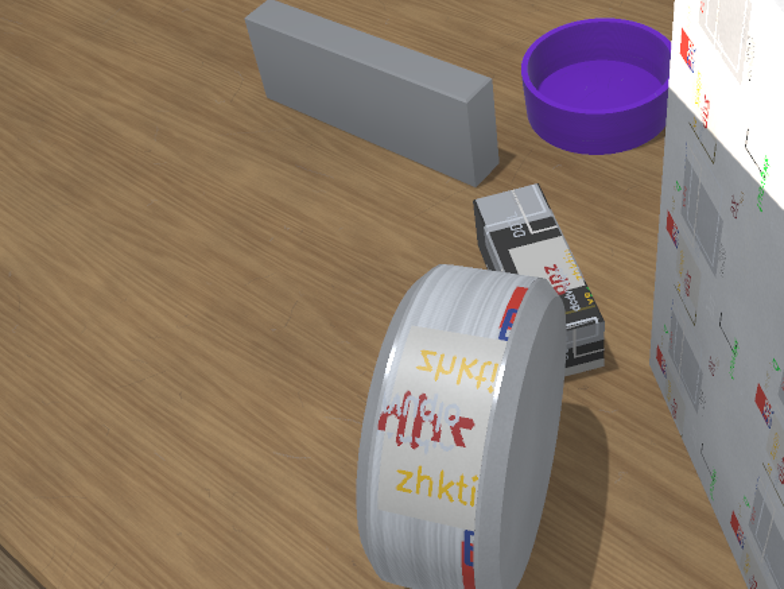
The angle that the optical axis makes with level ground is 49 degrees.
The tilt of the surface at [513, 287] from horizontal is 28 degrees.
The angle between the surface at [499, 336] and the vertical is 88 degrees.
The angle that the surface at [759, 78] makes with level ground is 90 degrees.
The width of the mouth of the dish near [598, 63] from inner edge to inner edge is 0.054 m.
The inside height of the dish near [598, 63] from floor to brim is 0.018 m.
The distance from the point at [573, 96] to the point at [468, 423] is 0.221 m.
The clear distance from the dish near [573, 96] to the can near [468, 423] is 0.114 m.
